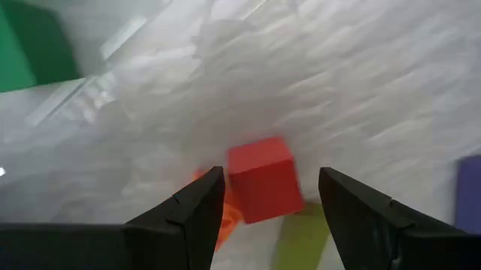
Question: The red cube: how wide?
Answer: Looks like 0.029 meters.

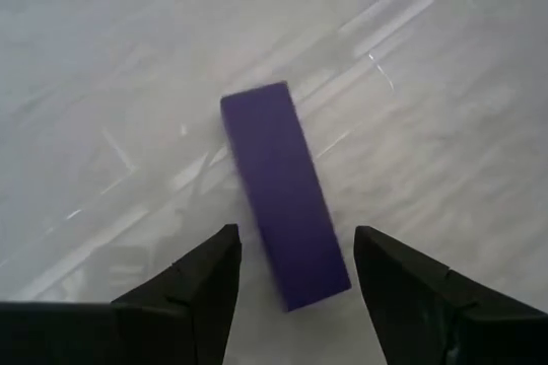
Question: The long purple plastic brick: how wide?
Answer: Looks like 0.025 meters.

